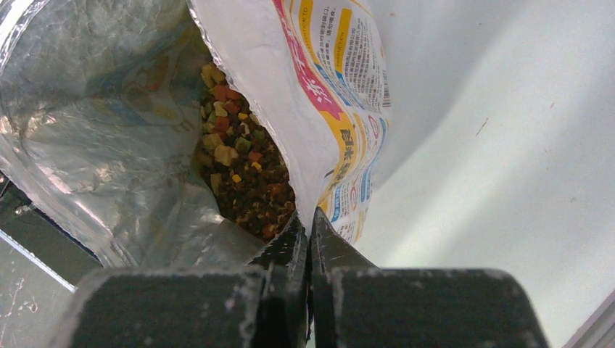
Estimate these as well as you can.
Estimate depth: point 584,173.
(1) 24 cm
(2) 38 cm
(2) 38 cm

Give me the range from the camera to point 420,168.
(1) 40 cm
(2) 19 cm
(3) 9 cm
(1) 40 cm

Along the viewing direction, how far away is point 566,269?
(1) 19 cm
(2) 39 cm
(2) 39 cm

